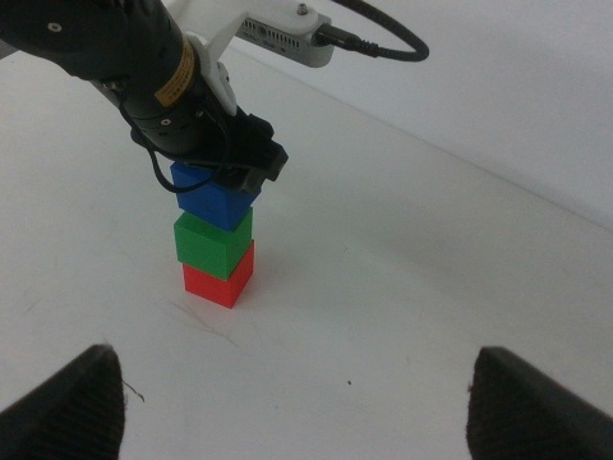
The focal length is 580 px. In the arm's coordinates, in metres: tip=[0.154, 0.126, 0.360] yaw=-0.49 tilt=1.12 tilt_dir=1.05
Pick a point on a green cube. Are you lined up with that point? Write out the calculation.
Green cube: pixel (212, 248)
Spot straight below the gripper: below the image
Offset right in the image ~ -0.040 m
Offset up in the image ~ 0.269 m
Image right, in the arm's axes = (cos(yaw), sin(yaw)) = (cos(-0.49), sin(-0.49)) = (0.882, -0.471)
Image up, in the arm's axes = (-sin(yaw), cos(yaw)) = (0.471, 0.882)
Move = offset right * image right + offset up * image up = -0.040 * (0.882, -0.471) + 0.269 * (0.471, 0.882) = (0.091, 0.256) m
Goal = tip + move = (0.154, 0.126) + (0.091, 0.256) = (0.245, 0.382) m
Length of the move = sqrt(0.091**2 + 0.256**2) = 0.272 m
Lined up (within 0.02 m)? 0.272 >= 0.02, so no
